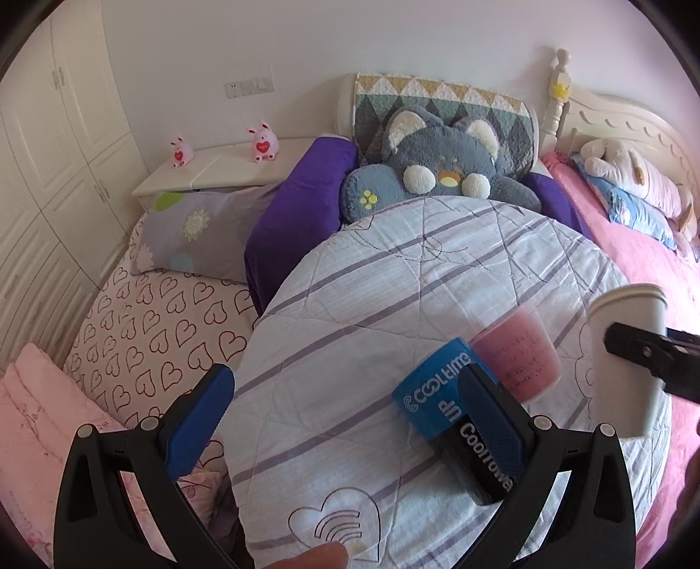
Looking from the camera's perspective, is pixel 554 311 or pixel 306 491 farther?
pixel 554 311

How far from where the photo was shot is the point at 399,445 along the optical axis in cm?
17.0

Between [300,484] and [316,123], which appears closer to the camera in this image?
[300,484]

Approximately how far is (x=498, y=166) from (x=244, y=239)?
0.85 meters

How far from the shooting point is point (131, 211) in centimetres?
130.1

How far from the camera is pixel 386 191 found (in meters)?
0.73

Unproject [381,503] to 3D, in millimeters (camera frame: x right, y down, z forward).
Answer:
(26, 150, 143)

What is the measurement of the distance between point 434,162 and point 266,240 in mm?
534

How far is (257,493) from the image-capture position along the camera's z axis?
149 mm

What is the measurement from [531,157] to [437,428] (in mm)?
1013

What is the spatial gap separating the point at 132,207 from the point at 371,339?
186.0 centimetres

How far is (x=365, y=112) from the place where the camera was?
30.64 inches

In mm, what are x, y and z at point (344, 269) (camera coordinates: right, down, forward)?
(0, -19, 276)

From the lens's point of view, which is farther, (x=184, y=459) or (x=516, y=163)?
(x=516, y=163)

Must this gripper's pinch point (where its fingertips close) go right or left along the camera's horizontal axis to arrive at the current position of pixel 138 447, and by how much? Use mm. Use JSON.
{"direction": "left", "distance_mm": 58}

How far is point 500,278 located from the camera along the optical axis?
261 millimetres

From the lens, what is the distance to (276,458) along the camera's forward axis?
166mm

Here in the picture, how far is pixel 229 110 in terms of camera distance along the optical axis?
1.01 meters

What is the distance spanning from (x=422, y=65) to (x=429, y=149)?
1.469ft

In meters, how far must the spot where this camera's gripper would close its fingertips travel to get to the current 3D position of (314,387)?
0.09

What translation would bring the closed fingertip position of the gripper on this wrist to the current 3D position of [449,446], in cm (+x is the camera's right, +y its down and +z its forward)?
(6.3, 5.9, 0.1)

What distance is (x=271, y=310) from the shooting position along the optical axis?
0.843ft

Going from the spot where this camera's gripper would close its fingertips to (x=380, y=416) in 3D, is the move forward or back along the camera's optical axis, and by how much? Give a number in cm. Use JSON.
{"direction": "forward", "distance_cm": 5.5}

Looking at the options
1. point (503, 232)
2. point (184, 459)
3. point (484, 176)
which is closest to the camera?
point (184, 459)

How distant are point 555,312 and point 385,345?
199 mm

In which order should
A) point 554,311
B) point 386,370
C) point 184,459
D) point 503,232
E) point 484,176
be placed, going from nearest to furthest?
point 184,459 → point 386,370 → point 554,311 → point 503,232 → point 484,176

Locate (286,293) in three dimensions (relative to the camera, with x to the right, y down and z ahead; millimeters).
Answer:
(-58, 5, 267)
